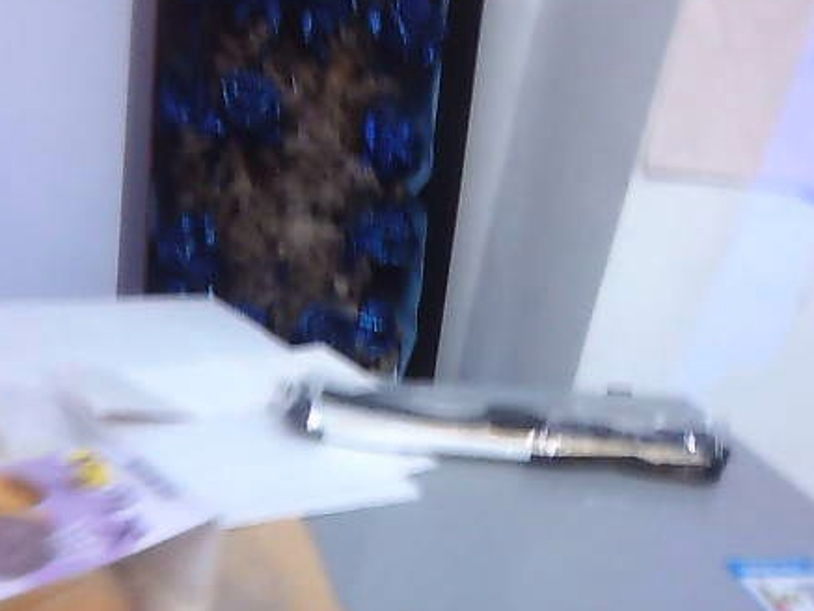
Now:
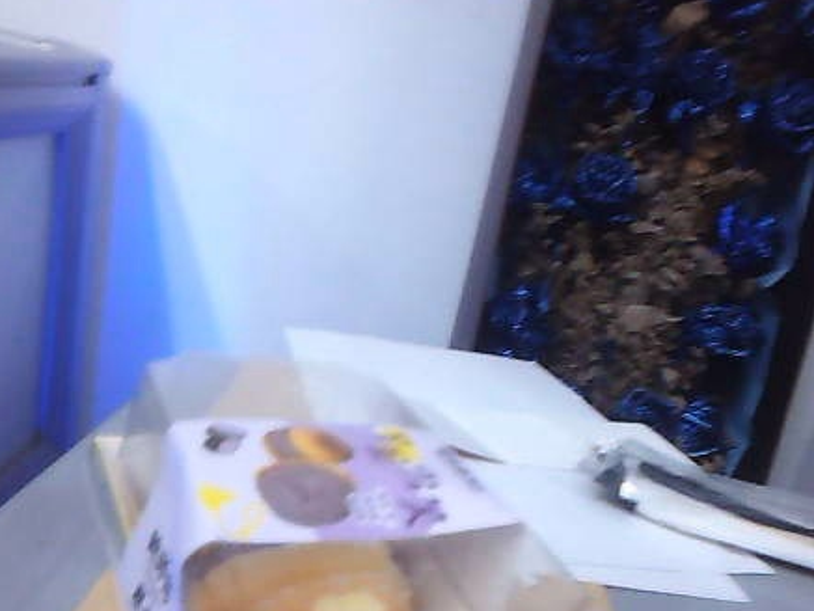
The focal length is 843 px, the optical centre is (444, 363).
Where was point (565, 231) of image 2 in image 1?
[219, 154]
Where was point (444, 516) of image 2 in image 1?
[143, 532]
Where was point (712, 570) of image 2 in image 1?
[390, 479]
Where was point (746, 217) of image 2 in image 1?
[387, 126]
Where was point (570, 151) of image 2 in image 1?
[210, 70]
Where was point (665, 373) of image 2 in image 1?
[337, 286]
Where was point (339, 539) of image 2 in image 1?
[50, 581]
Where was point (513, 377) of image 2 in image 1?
[192, 319]
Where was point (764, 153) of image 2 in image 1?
[395, 64]
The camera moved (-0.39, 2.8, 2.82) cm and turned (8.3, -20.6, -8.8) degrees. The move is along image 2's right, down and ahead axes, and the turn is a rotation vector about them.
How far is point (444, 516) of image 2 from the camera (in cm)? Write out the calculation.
Match in image 1: (143, 532)
Lens distortion: small
Without the rotation = (143, 532) rotated by (-8.3, 20.6, 8.8) degrees = (422, 624)
Disparity in y = 624 - 516 = 108 px
Pixels from centre = 624 - 363 = 261 px
Depth = (focal length * move down - pixels from centre * move ahead) / disparity = (843 * 2.8 - 261 * 2.82) / 108 = (2360.4 - 736.02) / 108 = 1624.38 / 108 = 15.0 cm
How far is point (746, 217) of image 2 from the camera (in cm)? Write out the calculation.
Match in image 1: (387, 126)
Lens distortion: small
Without the rotation = (387, 126) rotated by (-8.3, 20.6, 8.8) degrees = (723, 264)
Disparity in y = 264 - 217 = 47 px
Pixels from centre = 264 - 363 = -99 px
Depth = (focal length * move down - pixels from centre * move ahead) / disparity = (843 * 2.8 - (-99) * 2.82) / 47 = (2360.4 - (-279.18)) / 47 = 2639.58 / 47 = 56.2 cm
